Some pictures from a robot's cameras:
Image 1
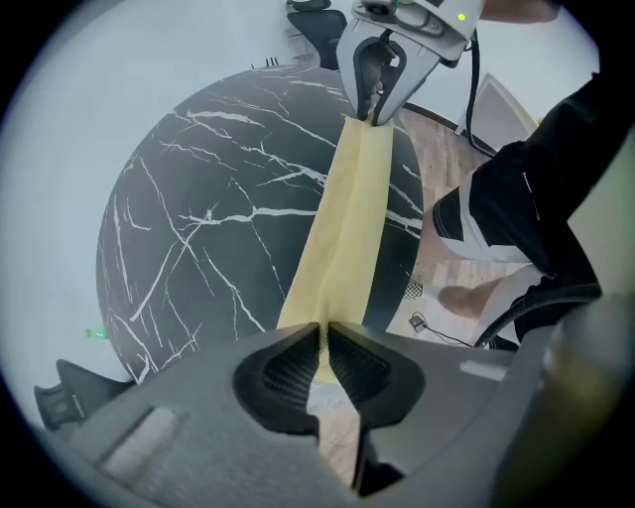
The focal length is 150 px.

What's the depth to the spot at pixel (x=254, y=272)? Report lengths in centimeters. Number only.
13.1
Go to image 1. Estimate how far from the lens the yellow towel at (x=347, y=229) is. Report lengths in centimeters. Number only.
13.4
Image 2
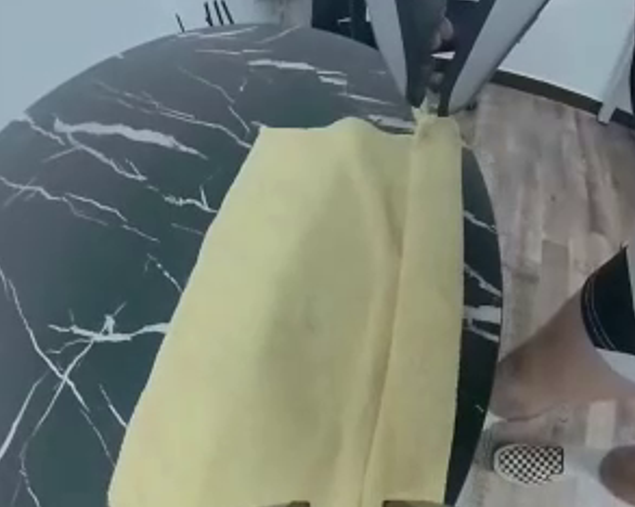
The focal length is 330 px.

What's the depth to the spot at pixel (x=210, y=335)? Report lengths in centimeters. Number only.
16.9
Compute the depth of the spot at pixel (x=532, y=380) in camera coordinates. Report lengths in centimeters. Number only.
38.2
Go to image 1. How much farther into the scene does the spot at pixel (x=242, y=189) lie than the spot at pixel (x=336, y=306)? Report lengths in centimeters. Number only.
2.8
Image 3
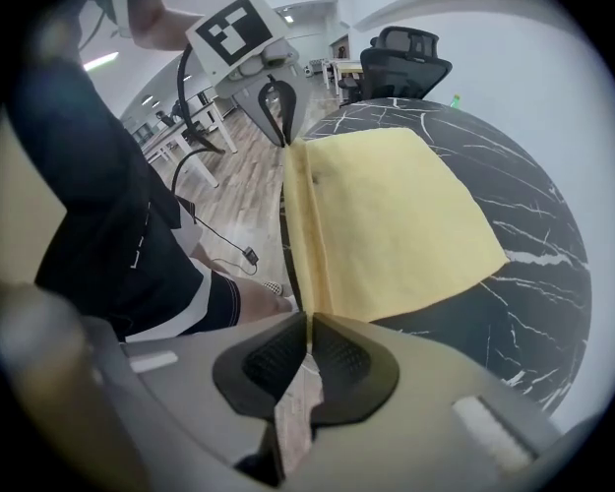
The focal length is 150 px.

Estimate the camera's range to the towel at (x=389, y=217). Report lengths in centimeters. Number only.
13.9
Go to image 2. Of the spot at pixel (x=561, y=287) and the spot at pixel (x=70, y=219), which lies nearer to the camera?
spot at pixel (x=70, y=219)
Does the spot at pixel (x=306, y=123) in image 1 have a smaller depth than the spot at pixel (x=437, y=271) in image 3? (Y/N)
N
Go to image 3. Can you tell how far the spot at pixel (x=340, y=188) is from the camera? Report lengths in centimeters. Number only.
16.1
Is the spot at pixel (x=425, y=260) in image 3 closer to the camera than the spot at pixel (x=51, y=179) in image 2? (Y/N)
Y
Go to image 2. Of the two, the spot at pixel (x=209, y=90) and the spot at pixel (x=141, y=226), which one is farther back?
spot at pixel (x=209, y=90)
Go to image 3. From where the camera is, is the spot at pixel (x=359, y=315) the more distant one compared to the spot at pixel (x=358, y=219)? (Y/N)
N
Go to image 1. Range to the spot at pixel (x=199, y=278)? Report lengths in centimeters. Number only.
13.3
